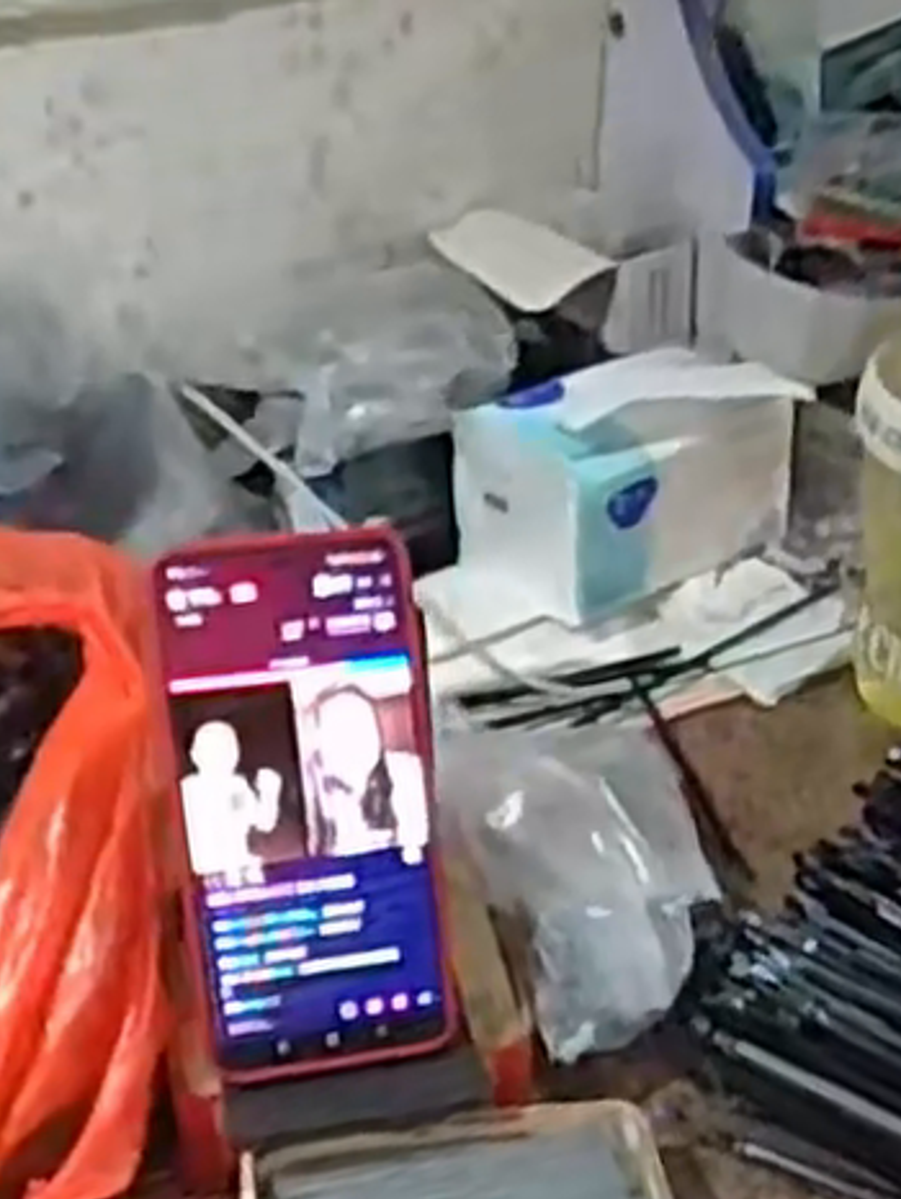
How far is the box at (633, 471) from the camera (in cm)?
79.7
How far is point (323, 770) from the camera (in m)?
0.502
